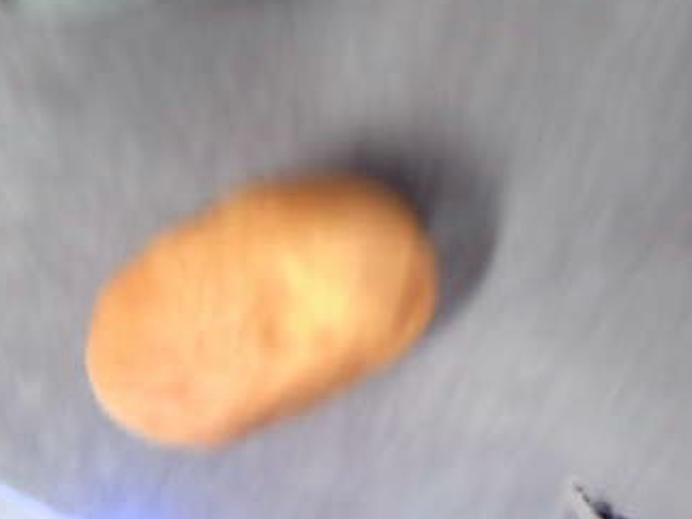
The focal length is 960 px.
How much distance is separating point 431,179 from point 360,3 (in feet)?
0.18

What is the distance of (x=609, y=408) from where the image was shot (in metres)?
0.24

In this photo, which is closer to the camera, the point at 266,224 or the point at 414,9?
the point at 266,224

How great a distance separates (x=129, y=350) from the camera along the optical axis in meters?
0.24

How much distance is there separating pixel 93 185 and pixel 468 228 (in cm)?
12.3

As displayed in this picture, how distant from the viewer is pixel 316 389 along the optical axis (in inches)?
9.37

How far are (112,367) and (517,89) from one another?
4.94 inches

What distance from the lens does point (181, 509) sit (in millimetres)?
289

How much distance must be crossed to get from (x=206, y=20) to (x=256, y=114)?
0.111 feet

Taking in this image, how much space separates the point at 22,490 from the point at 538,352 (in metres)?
0.18

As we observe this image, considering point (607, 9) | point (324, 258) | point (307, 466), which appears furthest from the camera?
point (307, 466)

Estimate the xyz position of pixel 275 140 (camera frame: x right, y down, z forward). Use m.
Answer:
(-0.021, -0.034, 0.282)

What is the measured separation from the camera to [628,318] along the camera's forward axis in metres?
0.24

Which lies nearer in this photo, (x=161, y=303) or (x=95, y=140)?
(x=161, y=303)

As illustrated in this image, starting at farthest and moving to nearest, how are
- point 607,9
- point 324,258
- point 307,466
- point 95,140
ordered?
1. point 95,140
2. point 307,466
3. point 607,9
4. point 324,258

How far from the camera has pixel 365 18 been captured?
27.3cm

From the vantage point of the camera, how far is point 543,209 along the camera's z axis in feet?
0.83

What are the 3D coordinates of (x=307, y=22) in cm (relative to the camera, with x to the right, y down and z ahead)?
(-1.1, -6.7, 28.0)

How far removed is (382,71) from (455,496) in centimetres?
11.6

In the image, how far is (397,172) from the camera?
267mm

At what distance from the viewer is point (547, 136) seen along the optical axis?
9.93 inches

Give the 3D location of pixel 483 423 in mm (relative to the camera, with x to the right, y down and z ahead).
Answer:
(36, 43, 256)

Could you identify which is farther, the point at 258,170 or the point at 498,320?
the point at 258,170
